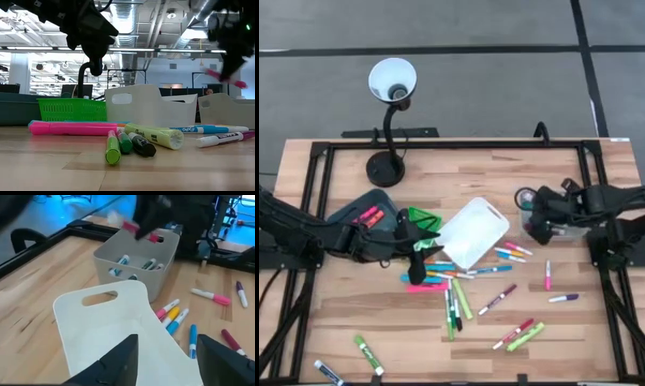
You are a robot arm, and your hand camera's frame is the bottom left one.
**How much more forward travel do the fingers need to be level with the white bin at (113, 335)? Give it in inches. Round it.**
About 8 in

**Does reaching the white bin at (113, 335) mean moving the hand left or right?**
Left

